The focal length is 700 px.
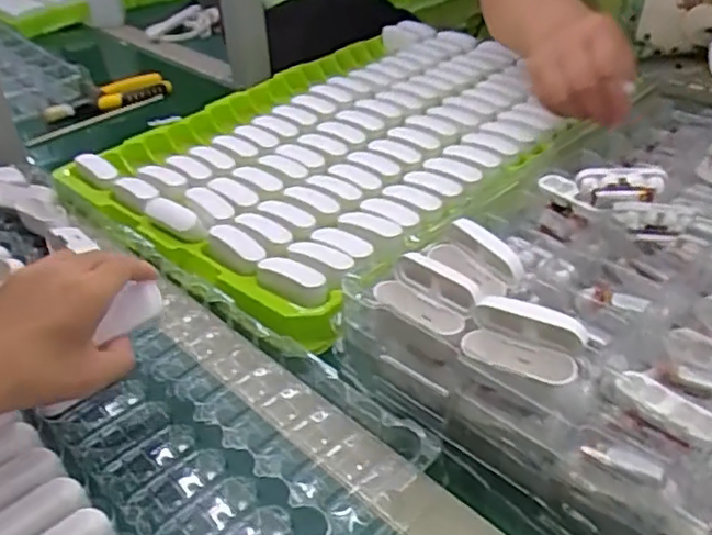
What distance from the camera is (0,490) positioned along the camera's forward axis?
0.41m

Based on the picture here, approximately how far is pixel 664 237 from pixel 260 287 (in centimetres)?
30.2

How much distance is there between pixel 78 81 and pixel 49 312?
2.136 ft

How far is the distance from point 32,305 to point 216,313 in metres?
0.19

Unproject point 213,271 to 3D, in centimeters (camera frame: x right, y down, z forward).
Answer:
(-11.6, 0.4, 57.2)

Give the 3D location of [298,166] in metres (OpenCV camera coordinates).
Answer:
(-0.057, -0.102, 0.709)

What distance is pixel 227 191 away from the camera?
2.183 feet

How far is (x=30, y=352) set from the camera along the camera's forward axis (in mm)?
382

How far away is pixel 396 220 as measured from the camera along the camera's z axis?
0.61 metres

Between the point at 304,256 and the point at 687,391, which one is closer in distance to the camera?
the point at 687,391

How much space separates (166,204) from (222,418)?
0.816 ft

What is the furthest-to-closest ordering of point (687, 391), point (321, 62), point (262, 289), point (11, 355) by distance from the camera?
point (321, 62) > point (262, 289) > point (687, 391) > point (11, 355)

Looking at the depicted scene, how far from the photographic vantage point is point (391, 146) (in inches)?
28.54

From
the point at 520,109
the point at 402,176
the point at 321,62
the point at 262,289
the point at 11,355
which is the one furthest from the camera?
the point at 321,62

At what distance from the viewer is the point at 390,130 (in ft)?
2.42

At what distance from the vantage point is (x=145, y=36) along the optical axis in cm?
118.0

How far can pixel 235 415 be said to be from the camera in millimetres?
472

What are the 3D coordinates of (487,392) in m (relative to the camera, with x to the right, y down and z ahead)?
(0.078, 0.074, 0.415)

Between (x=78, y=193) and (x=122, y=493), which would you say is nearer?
(x=122, y=493)

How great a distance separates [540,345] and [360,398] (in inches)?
5.09

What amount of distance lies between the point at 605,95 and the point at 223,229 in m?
0.33

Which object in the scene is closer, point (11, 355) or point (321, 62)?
point (11, 355)

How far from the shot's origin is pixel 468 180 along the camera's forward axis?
65.8 cm
